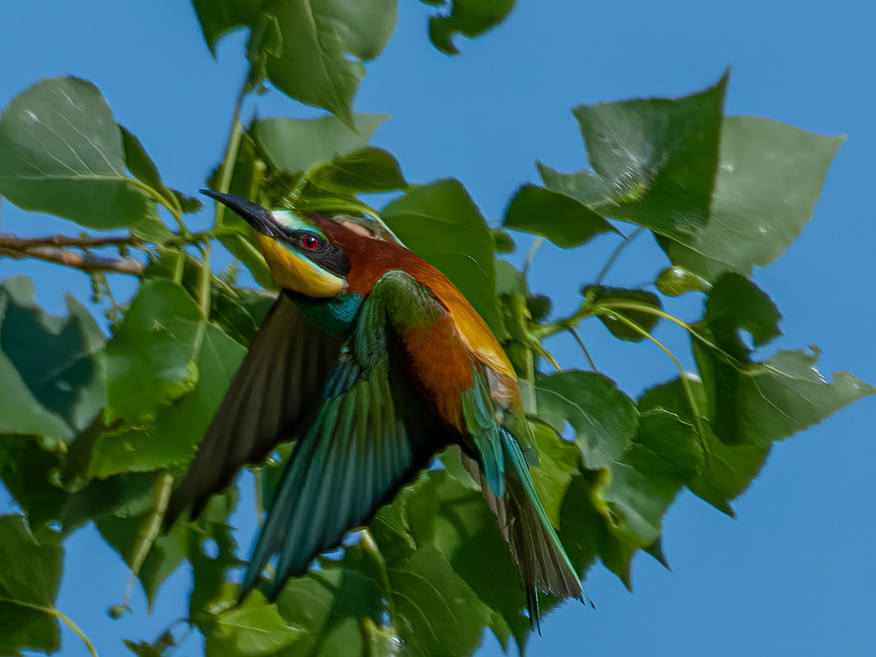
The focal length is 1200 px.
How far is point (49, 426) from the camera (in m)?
0.593
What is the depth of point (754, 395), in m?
0.601
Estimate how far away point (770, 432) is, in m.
0.599
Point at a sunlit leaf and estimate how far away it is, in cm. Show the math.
Pixel: (65, 158)
Endpoints: (6, 109), (162, 225)
Size in the image = √((162 − 6)² + (225 − 109)²) = 194 px
Physical size ≈ 9.5 cm
Distance = focal length × physical size / size in the image = 1200 × 9.5 / 194 = 58.8 cm
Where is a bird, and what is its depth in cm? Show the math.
Pixel: (369, 402)
Endpoints: (205, 192), (582, 599)
Size in the image = √((582 − 205)² + (599 − 192)²) = 555 px
Physical size ≈ 23.2 cm
Distance = focal length × physical size / size in the image = 1200 × 23.2 / 555 = 50.2 cm
